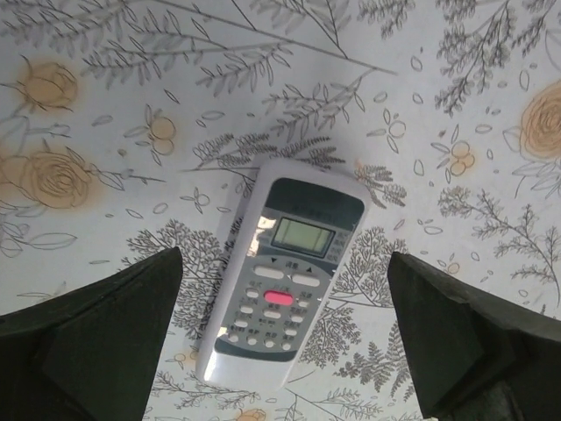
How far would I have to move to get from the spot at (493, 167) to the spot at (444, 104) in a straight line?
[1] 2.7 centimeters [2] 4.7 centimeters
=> [2] 4.7 centimeters
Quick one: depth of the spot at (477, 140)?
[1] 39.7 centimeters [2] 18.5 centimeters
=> [2] 18.5 centimeters
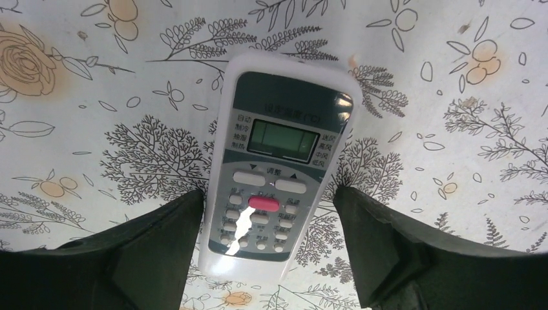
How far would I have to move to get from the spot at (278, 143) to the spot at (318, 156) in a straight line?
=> 1.8 centimeters
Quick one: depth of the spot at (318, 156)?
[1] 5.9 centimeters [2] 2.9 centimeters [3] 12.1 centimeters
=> [3] 12.1 centimeters
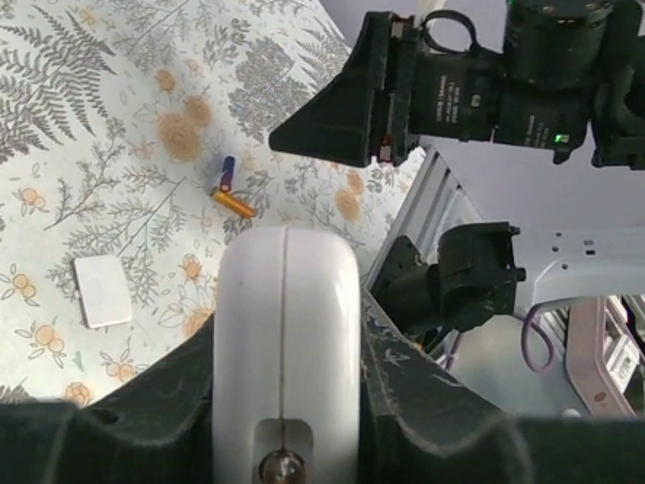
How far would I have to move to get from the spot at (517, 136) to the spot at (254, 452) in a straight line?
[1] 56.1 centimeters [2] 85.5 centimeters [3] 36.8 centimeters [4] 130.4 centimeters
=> [3] 36.8 centimeters
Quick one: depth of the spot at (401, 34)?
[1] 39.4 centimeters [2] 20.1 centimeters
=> [1] 39.4 centimeters
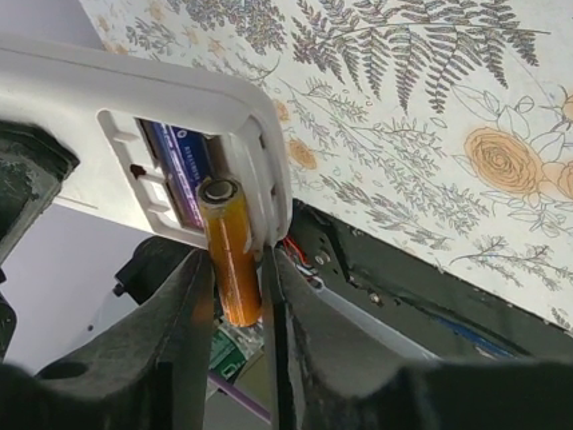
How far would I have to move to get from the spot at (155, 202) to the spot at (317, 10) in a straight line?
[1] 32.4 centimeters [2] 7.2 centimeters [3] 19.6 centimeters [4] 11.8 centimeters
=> [3] 19.6 centimeters
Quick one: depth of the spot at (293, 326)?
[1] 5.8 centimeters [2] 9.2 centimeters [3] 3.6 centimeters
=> [2] 9.2 centimeters
